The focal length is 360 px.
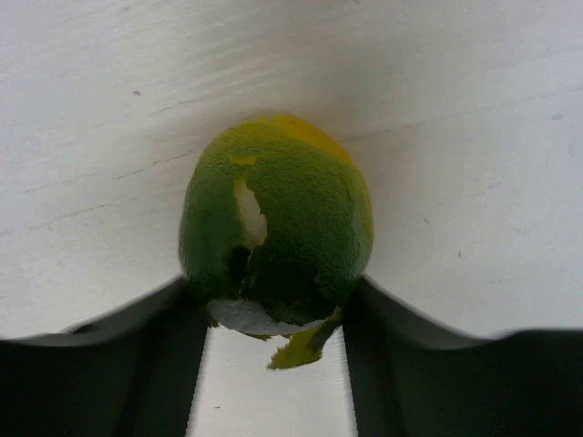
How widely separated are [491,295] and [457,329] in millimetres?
30

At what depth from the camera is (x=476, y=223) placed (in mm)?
154

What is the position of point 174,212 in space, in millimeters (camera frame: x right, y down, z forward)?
(-48, -5, 146)

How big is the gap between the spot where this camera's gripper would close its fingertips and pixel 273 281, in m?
0.055

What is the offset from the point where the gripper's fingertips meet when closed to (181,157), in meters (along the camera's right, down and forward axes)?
(-0.034, -0.041, -0.019)

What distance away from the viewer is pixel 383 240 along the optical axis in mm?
158

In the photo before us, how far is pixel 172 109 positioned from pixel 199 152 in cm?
1.8

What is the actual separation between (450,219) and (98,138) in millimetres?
142

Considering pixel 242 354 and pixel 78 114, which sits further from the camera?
pixel 242 354

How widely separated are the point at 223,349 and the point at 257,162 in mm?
148

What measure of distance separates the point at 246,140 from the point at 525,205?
124 mm

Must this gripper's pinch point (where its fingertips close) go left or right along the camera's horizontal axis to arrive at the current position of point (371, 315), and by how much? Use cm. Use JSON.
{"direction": "right", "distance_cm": 2.6}

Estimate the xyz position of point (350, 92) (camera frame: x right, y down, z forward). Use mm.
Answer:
(19, -44, 118)

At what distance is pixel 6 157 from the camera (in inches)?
5.05

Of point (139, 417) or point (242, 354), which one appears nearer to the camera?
point (139, 417)

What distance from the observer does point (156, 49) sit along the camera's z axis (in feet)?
0.353

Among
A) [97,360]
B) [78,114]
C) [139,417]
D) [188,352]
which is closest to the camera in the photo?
[97,360]

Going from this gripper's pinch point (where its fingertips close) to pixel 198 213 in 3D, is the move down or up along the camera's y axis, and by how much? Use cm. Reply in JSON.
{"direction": "up", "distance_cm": 1.9}

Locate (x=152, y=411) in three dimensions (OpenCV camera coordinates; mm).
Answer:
(-29, 39, 73)

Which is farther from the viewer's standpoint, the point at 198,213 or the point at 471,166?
the point at 471,166

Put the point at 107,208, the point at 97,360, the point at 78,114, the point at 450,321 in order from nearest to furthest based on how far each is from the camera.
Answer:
1. the point at 97,360
2. the point at 78,114
3. the point at 107,208
4. the point at 450,321

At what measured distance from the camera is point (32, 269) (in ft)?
0.534

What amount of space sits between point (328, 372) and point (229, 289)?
0.502 feet

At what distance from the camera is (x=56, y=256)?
0.158m

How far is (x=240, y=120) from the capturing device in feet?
0.403

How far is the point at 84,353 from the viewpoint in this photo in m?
0.047

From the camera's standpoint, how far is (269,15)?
103 mm
